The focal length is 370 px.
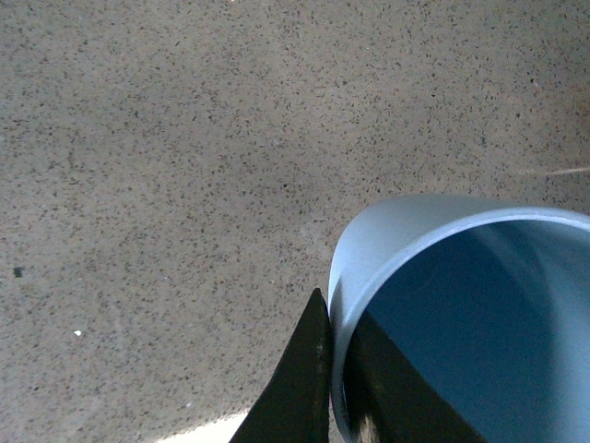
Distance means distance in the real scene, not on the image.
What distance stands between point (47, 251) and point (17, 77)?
124mm

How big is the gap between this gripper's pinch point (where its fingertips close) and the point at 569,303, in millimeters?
76

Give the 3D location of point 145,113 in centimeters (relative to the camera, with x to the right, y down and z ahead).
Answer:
(-10.5, -8.0, 25.8)

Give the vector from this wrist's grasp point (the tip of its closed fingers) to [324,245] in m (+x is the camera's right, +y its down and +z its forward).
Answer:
(0.012, -0.009, 0.161)

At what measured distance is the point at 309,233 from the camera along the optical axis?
262 millimetres

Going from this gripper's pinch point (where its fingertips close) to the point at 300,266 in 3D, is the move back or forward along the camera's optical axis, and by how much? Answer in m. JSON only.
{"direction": "forward", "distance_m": 0.161}

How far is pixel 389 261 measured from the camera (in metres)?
0.07

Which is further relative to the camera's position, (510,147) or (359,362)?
(510,147)

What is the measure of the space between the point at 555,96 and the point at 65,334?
392 mm

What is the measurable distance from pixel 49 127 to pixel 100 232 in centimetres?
8.2

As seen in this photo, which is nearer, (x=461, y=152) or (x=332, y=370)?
(x=332, y=370)

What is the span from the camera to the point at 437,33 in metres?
0.26

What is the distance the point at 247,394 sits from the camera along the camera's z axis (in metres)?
0.27

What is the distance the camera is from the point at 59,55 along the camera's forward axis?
0.26 meters

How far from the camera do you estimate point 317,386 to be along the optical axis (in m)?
0.07

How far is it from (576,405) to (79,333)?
0.926 ft

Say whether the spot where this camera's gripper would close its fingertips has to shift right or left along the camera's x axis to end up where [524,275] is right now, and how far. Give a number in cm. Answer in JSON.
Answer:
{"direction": "right", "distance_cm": 7.1}

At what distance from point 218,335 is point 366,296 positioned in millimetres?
209

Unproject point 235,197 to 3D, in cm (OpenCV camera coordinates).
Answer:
(-4.2, -2.1, 26.0)

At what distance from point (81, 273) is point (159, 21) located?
0.610ft

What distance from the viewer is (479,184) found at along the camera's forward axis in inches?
10.43

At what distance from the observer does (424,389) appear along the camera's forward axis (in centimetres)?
6.5

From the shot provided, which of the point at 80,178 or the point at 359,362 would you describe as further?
the point at 80,178

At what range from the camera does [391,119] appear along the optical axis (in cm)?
26.2

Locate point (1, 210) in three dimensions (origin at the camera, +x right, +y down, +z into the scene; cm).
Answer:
(-20.7, -1.1, 25.7)
